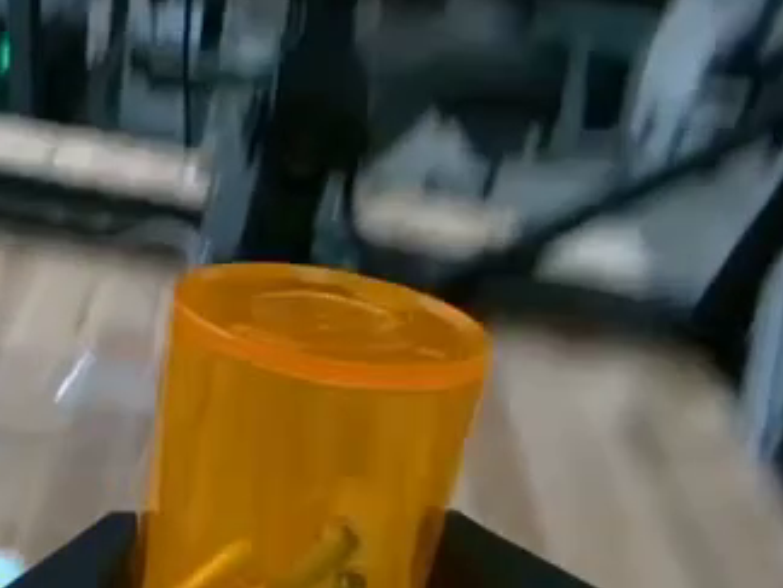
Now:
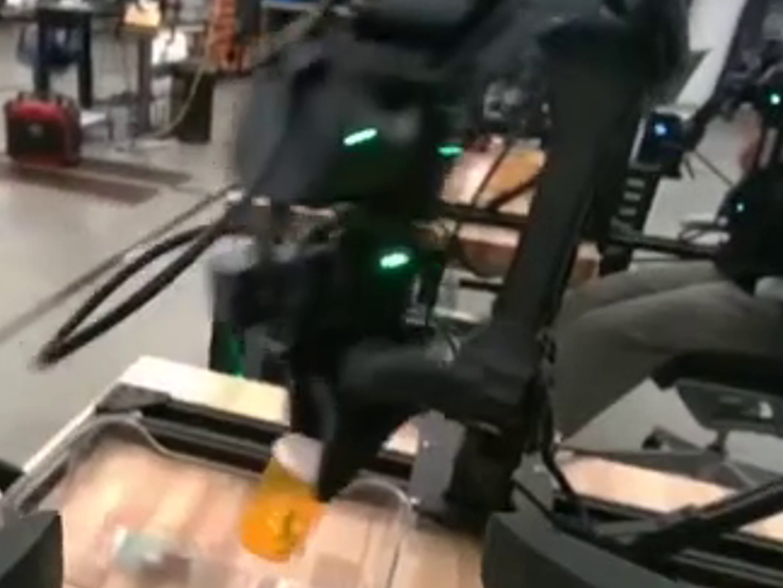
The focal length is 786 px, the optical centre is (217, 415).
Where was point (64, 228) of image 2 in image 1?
out of view
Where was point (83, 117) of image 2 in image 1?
out of view
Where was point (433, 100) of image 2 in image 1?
out of view
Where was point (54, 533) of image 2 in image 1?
on the gripper
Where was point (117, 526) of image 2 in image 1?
out of view
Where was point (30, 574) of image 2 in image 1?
on the gripper
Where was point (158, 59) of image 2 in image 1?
out of view
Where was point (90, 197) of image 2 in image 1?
out of view
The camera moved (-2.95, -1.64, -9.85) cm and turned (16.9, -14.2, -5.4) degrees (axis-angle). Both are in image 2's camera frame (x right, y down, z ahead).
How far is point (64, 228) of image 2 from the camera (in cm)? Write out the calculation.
In image 1: out of view, so can't triangulate
Estimated depth ≈ 422.4 cm
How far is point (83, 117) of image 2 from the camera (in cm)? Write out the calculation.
In image 1: out of view, so can't triangulate
Estimated depth ≈ 544.9 cm
